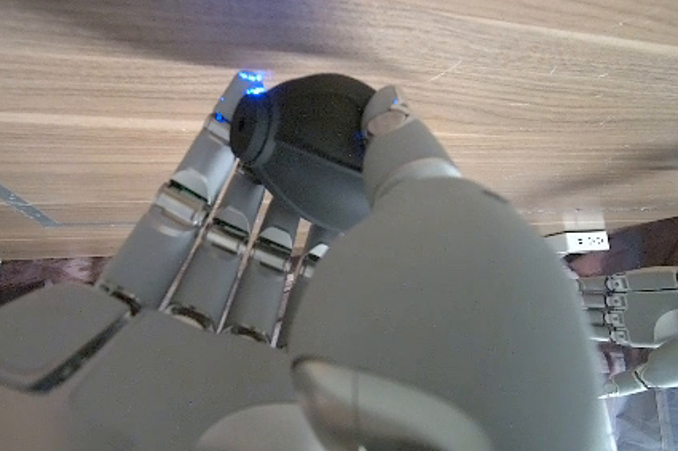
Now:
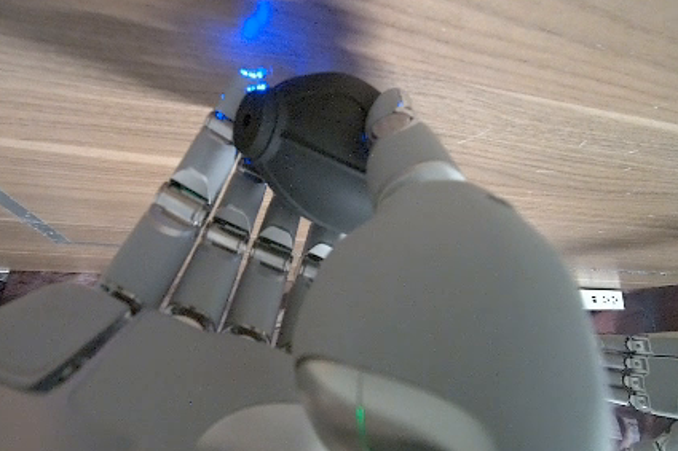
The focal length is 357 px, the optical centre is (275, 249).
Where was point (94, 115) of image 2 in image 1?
[65, 77]
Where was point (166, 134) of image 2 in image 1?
[140, 93]
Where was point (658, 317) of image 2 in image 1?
[641, 254]
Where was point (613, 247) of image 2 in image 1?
[594, 184]
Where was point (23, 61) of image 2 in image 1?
out of view
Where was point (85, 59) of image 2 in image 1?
[47, 14]
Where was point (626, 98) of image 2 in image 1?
[590, 15]
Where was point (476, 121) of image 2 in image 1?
[446, 54]
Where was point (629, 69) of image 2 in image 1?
out of view
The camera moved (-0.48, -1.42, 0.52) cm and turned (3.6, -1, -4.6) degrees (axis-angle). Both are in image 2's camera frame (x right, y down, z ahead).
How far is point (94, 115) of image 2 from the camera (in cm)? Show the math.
In image 1: (65, 77)
Lens distortion: small, but non-square pixels can throw off triangulation
Depth by eye: about 18.5 cm
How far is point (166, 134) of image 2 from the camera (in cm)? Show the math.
In image 1: (140, 93)
Lens distortion: small, but non-square pixels can throw off triangulation
Depth by eye: about 20.1 cm
